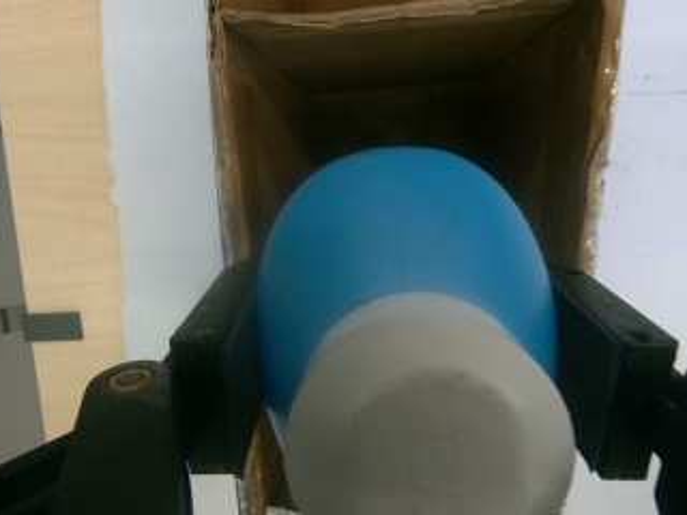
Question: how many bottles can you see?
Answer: just one

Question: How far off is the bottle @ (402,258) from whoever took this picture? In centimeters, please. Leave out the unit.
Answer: 7.8

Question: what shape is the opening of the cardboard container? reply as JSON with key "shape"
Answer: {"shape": "rectangular"}

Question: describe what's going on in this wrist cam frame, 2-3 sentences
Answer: A gripper with two black fingers is holding a blue bottle with a whitish cap over an open cardboard box. The box sits on a white surface, with a strip of light wood visible on the left.

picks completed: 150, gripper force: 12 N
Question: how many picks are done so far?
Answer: 150 picks

